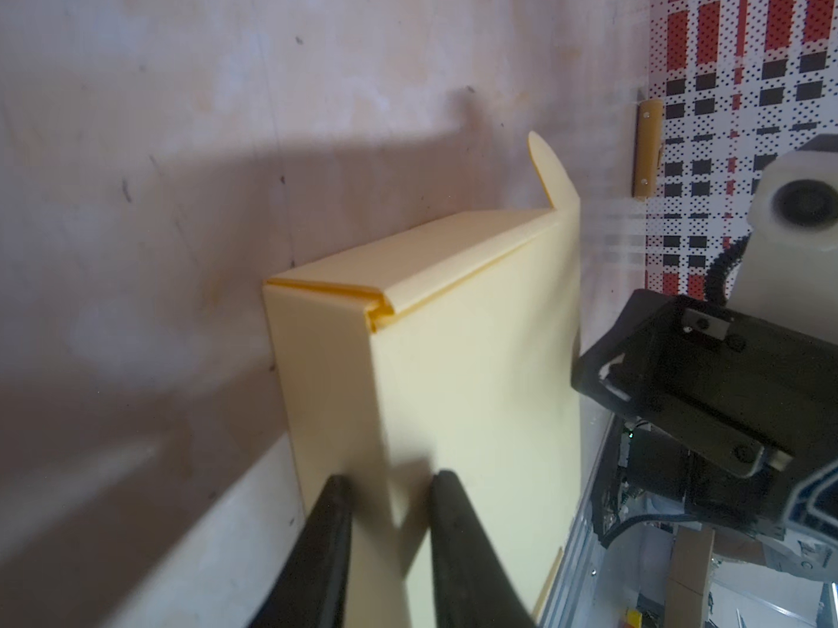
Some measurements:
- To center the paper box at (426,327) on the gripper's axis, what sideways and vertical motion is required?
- Right 0.9 centimeters, then up 3.5 centimeters.
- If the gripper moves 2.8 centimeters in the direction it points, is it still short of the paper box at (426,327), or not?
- No.
